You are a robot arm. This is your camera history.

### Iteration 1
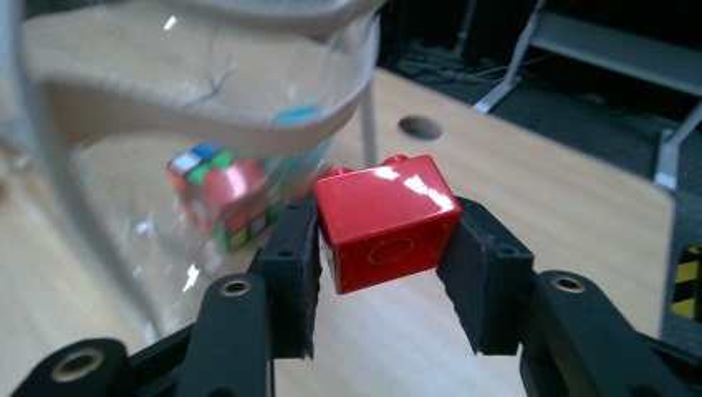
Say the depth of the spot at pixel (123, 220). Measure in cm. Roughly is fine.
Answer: 28 cm
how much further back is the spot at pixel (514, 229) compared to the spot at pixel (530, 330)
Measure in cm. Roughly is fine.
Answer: 24 cm

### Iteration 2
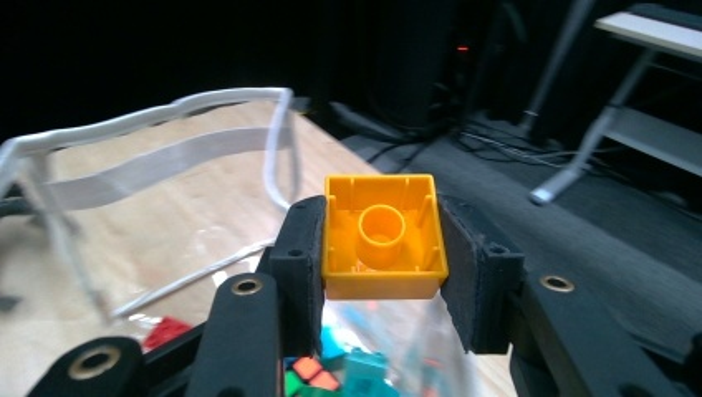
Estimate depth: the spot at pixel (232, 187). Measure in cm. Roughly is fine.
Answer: 50 cm
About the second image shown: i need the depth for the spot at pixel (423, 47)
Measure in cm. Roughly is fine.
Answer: 144 cm
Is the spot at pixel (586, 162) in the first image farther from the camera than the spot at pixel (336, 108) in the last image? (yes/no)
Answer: No
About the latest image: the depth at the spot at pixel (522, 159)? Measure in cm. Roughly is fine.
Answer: 180 cm
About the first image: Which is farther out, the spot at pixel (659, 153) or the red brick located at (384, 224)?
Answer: The spot at pixel (659, 153)
